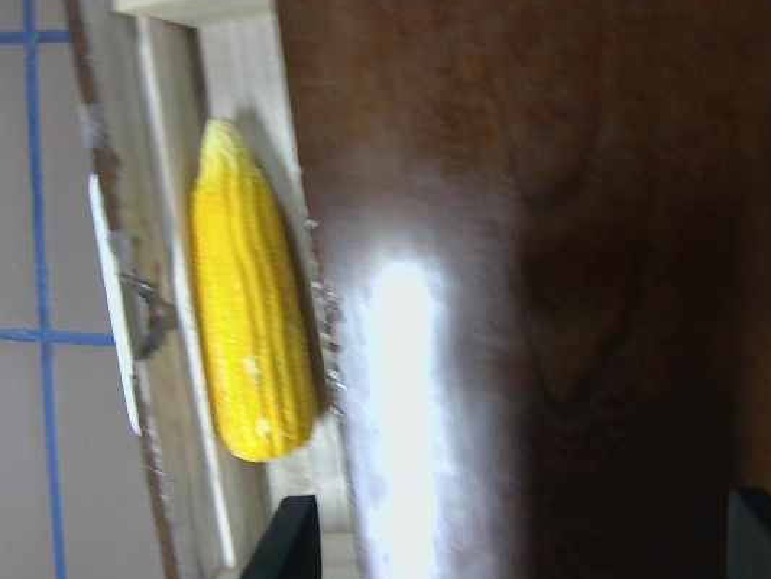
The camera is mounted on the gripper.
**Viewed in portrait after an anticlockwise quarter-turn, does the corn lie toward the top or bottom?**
bottom

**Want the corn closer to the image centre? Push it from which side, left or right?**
left

